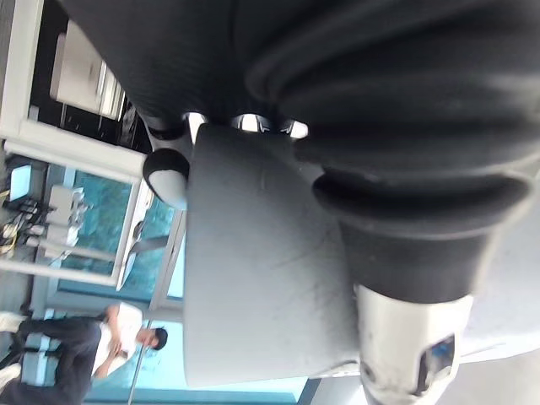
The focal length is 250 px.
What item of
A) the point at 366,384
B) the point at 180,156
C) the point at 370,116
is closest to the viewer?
the point at 370,116

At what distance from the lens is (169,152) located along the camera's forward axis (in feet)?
0.34

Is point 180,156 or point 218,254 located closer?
point 218,254

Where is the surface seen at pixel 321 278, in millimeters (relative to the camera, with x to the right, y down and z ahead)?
(15, 23, 85)

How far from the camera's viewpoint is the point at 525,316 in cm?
9.0

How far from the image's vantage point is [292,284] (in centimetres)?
8.4

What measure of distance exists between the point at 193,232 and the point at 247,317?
0.03 metres

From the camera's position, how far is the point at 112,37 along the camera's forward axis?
0.06 m

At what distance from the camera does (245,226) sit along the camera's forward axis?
0.277 ft

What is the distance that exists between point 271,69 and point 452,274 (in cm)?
6.2

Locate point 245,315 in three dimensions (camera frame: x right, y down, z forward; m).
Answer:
(-0.010, 0.034, 0.081)

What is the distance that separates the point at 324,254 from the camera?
0.279 ft

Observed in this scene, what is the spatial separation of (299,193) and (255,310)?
4.1 centimetres

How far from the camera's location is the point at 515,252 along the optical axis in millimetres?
88

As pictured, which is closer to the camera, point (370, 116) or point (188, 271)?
point (370, 116)

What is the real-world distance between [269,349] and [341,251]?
3.9 centimetres

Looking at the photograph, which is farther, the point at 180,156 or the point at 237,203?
the point at 180,156

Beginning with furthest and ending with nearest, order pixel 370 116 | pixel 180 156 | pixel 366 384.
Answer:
pixel 180 156 > pixel 366 384 > pixel 370 116

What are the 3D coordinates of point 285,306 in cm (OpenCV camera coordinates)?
(0.3, 3.2, 8.3)

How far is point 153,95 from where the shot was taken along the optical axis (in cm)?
8.1

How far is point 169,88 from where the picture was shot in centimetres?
7.7

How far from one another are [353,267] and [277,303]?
2.8 cm
